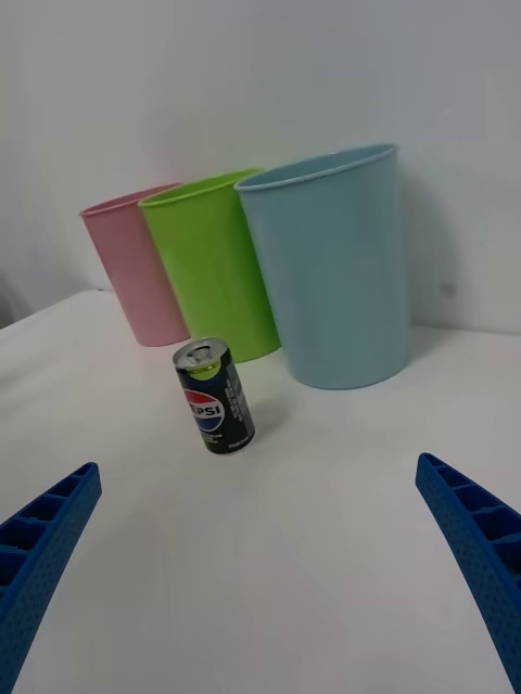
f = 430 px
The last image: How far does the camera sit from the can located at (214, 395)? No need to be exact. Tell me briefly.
Close to 0.38 m.
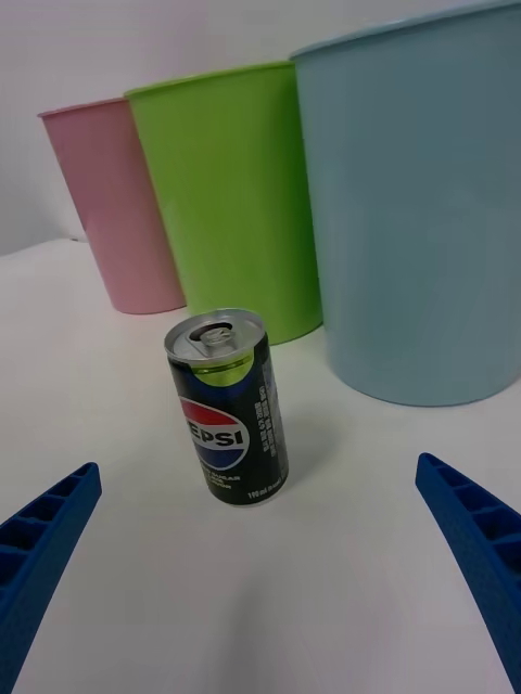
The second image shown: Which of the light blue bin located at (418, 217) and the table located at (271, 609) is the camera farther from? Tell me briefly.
Looks like the light blue bin.
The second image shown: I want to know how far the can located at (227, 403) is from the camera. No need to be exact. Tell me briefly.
0.21 m.
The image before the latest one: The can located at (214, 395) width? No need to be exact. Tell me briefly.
Something like 0.05 m.
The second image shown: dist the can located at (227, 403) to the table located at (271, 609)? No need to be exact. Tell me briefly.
It's about 0.10 m.
